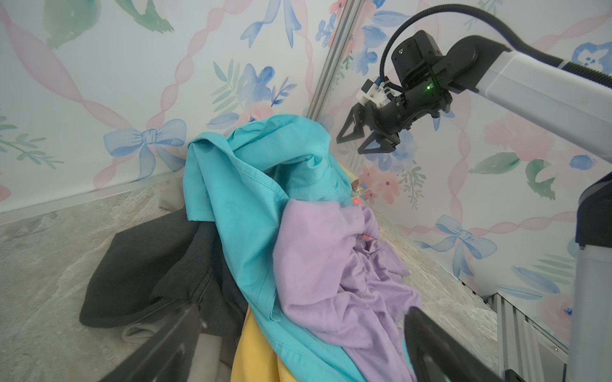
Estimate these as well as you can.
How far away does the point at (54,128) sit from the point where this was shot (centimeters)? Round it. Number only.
32
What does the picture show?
A robot arm with a black gripper reaches over a pile of colourful clothes or fabric in front of a floral-patterned backdrop.
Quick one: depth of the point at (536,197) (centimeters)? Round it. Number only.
47
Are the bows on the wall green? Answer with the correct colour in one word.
Blue
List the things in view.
A robot arm with a gripper, a pile of turquoise, lavender, dark grey and yellow fabric, a marbled grey surface and a floral backdrop.
